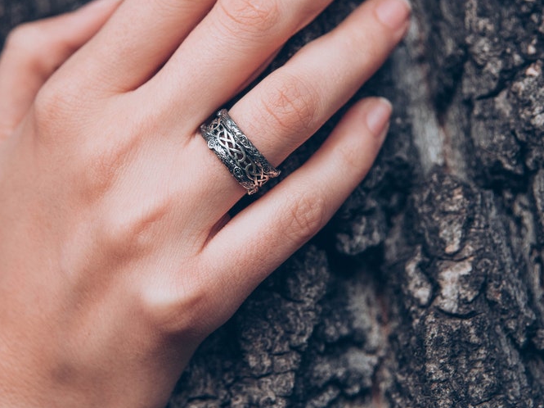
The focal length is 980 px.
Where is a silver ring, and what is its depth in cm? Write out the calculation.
Pixel: (237, 152)
Edge pixels: (210, 120), (263, 183)
Size in pixels = sqrt((263 - 210)**2 + (183 - 120)**2) = 82 px
Real size ~ 2.0 cm
Depth = focal length * real size / size in pixels = 980 * 2.0 / 82 = 23.9 cm
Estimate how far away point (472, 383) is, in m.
0.243
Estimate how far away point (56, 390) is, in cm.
24.9
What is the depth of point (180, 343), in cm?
24.3
